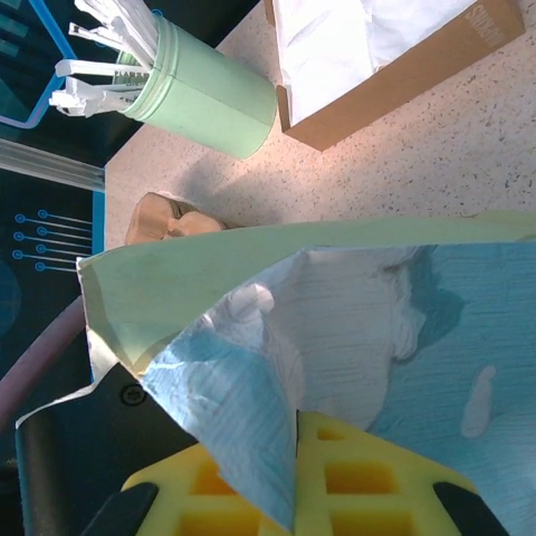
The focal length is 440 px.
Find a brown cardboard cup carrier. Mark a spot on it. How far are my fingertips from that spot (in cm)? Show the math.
Where the fingertips would meet: at (294, 434), depth ≈ 9.3 cm
Brown cardboard cup carrier: at (490, 22), depth ≈ 31.2 cm
Ahead = object depth - fingertip depth = 31.2 - 9.3 = 21.9 cm
Right of the fingertips ≈ 14.5 cm
Down from the fingertips ≈ -21.5 cm
Straight-line distance = √(ahead² + right² + down²) = √(21.9² + 14.5² + (-21.5)²) = 33.9 cm
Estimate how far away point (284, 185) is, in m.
0.495
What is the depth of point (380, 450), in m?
0.072
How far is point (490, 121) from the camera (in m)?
0.334
